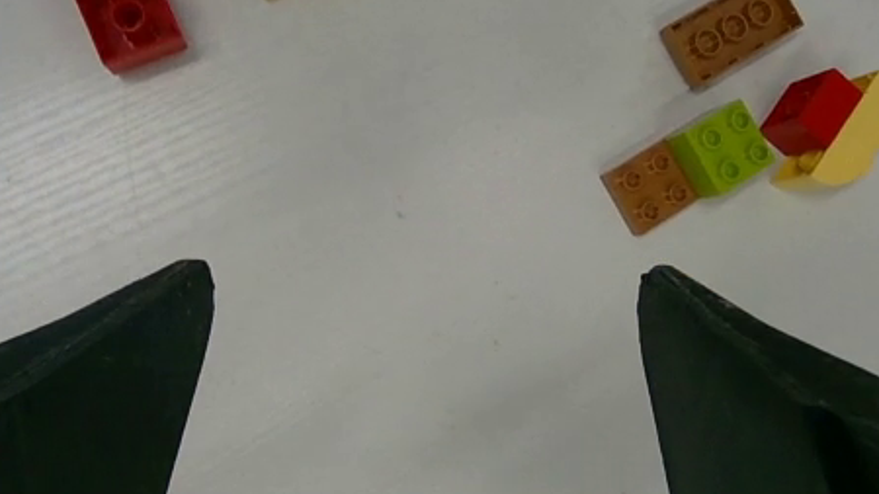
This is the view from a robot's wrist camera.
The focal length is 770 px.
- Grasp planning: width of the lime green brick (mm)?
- 36 mm
